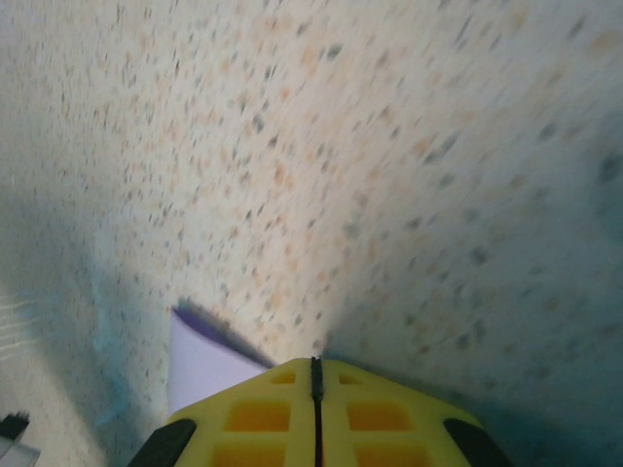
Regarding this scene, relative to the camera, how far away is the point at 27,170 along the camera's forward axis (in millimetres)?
255

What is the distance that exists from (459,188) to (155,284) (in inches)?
4.89

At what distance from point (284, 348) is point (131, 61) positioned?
12.1 centimetres

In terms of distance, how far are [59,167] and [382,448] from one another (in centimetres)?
22.7

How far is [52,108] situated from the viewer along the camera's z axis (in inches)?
8.19

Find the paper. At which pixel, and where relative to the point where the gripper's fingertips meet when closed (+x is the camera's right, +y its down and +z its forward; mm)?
(200, 365), offset (-40, 9, 37)

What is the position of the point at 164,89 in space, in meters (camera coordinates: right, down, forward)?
(-0.051, -0.051, 0.129)

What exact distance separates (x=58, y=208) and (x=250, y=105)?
0.583 feet

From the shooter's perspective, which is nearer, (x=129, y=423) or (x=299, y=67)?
(x=299, y=67)

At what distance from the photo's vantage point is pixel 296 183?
9.5cm

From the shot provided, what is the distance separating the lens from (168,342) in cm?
14.9

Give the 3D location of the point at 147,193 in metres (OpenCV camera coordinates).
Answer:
(-0.064, -0.017, 0.146)

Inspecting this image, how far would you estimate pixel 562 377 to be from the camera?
6.1 centimetres

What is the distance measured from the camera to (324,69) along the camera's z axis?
8.5 centimetres

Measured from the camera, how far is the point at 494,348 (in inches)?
2.67

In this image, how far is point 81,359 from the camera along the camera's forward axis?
22.5 centimetres

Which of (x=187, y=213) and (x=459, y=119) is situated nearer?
(x=459, y=119)

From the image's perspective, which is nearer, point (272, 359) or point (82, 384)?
point (272, 359)
